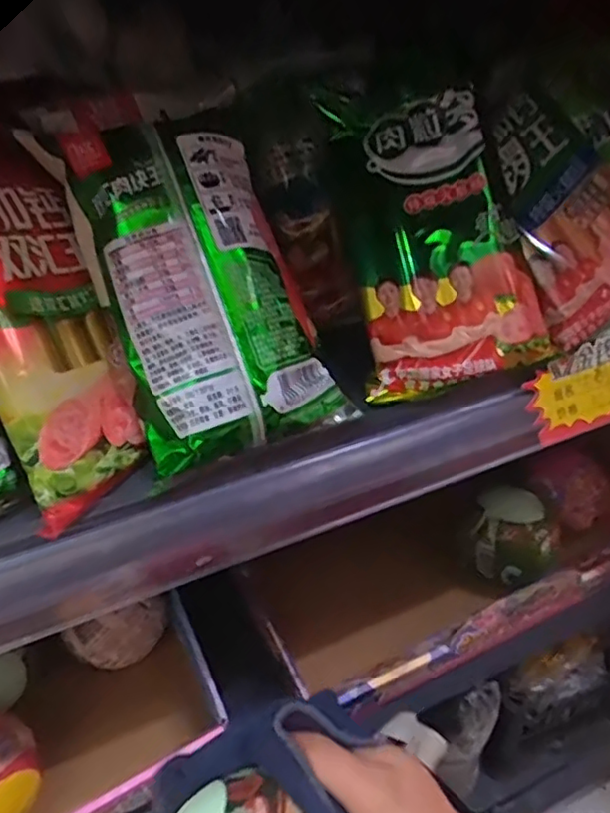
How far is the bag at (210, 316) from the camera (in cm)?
32.7
